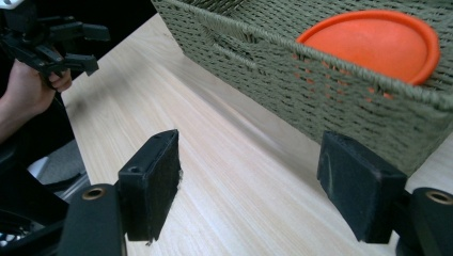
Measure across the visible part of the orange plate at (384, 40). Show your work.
Actual span ~ 13.1 cm
Opposite edges: (327, 19), (437, 60)
Span in the image = sqrt((437 - 327)**2 + (60 - 19)**2) = 117 px
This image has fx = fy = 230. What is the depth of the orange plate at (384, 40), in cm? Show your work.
Depth = focal length * actual span / span in the image = 230 * 13.1 / 117 = 25.8 cm
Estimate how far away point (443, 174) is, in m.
0.191
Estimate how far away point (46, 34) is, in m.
0.366
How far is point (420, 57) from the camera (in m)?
0.232
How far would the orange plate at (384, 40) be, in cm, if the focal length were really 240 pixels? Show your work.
Depth = focal length * actual span / span in the image = 240 * 13.1 / 117 = 26.9 cm
